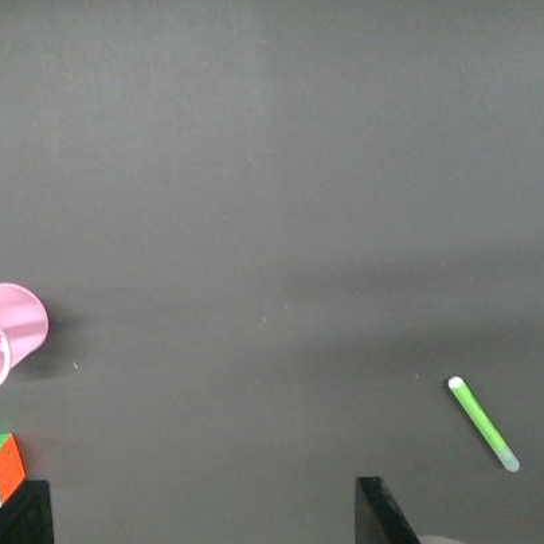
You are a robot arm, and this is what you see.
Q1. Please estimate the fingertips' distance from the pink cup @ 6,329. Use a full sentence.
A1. The distance separating the pink cup @ 6,329 from the fingertips is 37.9 cm.

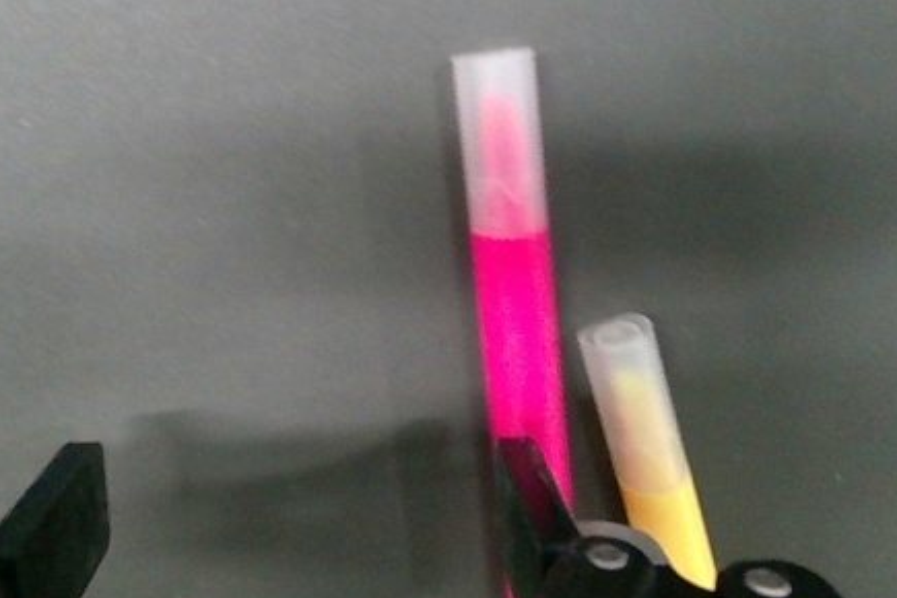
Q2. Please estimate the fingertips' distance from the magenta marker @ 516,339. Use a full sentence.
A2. The distance separating the magenta marker @ 516,339 from the fingertips is 5.5 cm.

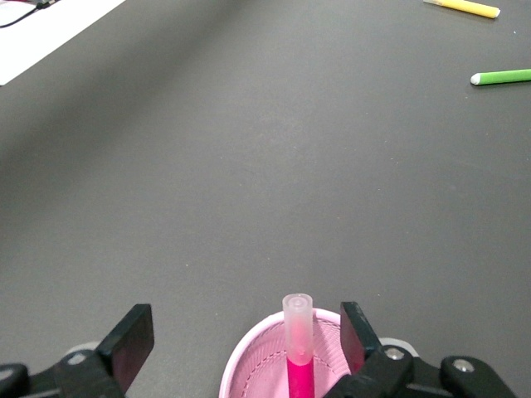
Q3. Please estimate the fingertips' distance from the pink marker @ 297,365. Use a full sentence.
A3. The distance separating the pink marker @ 297,365 from the fingertips is 4.4 cm.

